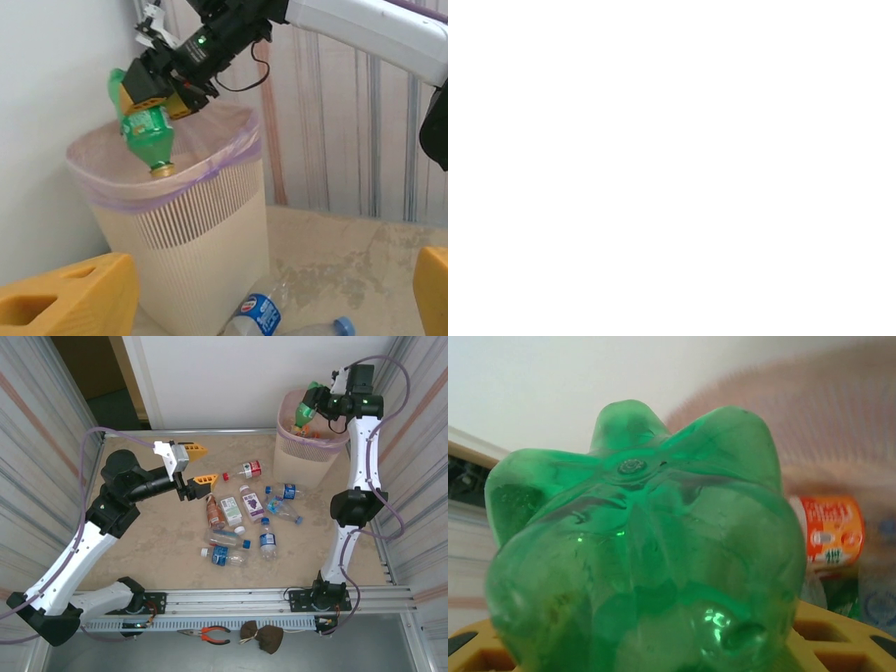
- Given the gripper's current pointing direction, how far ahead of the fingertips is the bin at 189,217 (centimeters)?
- about 30.7 centimeters
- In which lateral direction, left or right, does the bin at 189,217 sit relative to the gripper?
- left
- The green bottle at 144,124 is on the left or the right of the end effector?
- left
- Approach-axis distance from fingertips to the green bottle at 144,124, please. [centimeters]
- about 35.9 centimeters
